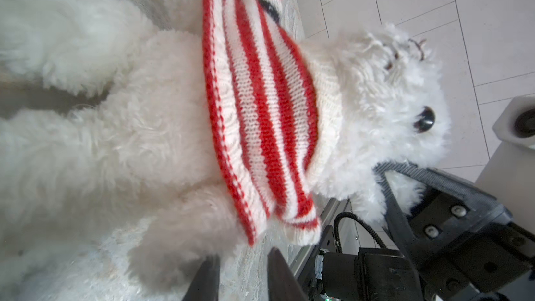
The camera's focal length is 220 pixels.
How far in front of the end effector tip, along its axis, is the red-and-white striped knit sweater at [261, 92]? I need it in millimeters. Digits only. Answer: 35
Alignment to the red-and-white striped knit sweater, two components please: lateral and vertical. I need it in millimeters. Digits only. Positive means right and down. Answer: (10, -60)
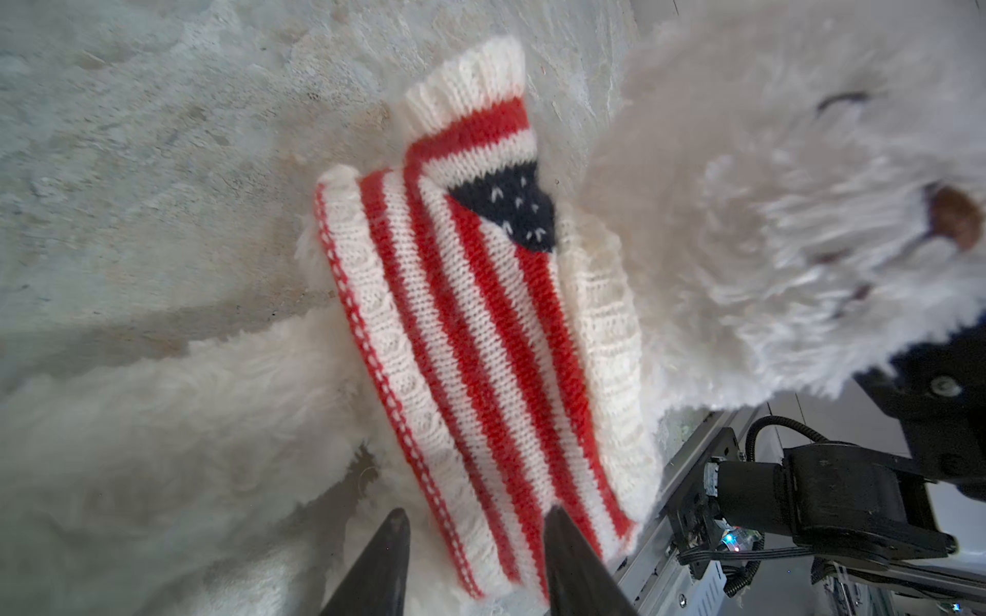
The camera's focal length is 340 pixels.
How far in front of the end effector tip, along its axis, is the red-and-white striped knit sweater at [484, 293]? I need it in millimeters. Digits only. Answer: 45
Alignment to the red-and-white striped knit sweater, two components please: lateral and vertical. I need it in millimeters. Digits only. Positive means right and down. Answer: (4, -46)
